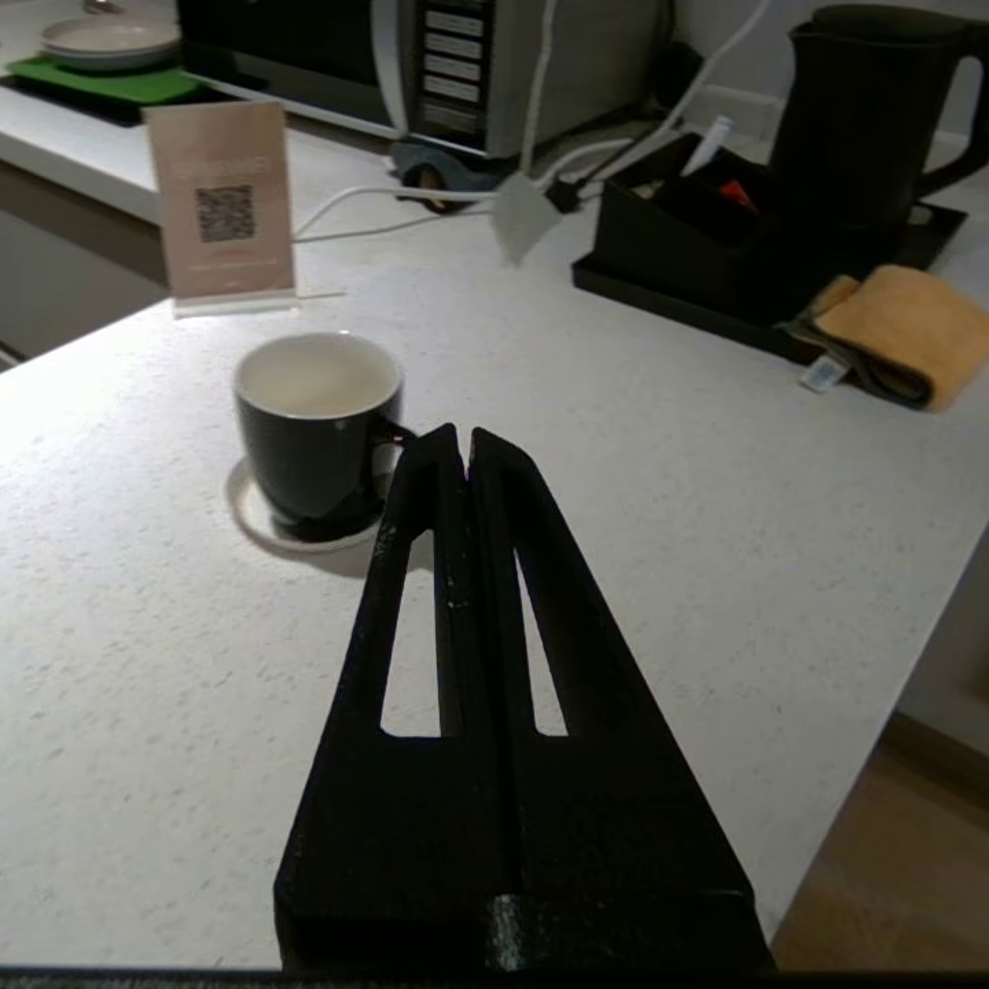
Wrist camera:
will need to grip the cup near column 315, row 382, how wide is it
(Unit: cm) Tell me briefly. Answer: The cup near column 315, row 382: about 8.0 cm.
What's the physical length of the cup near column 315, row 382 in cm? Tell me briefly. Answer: My estimate is 11.7 cm.
